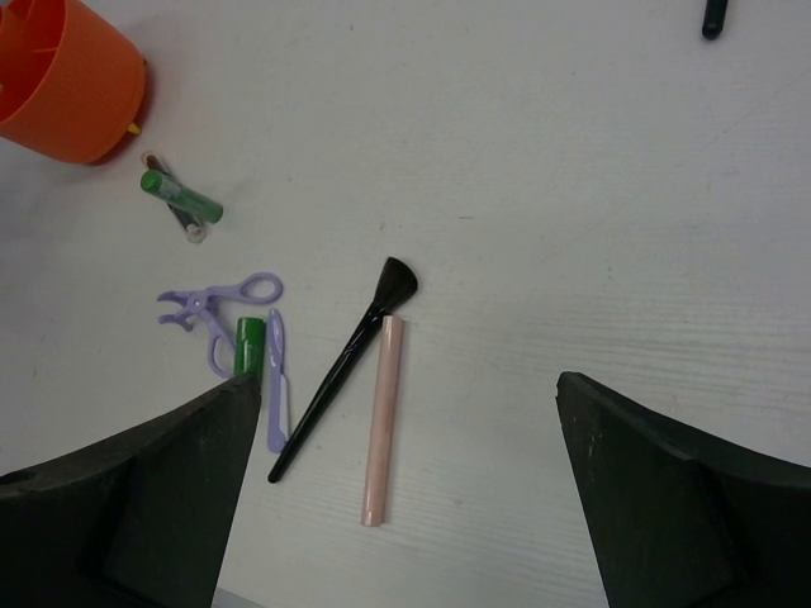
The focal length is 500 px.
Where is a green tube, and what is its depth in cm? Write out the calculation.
Pixel: (156, 184)
Opposite edges: (142, 176), (221, 216)
Apparent span = √((221 − 142)² + (216 − 176)²) = 89 px
Real span ≈ 6.8 cm
Depth = focal length × real span ÷ apparent span = 500 × 6.8 ÷ 89 = 38.2 cm
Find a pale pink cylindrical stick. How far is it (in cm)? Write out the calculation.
Pixel: (375, 490)
Opposite edges: (371, 526), (394, 317)
Apparent span = √((394 − 371)² + (526 − 317)²) = 210 px
Real span ≈ 12.8 cm
Depth = focal length × real span ÷ apparent span = 500 × 12.8 ÷ 210 = 30.5 cm
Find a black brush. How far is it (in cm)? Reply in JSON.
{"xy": [398, 284], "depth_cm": 32.5}
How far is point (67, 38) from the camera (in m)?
0.42
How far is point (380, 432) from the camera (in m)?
0.31
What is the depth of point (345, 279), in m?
0.35
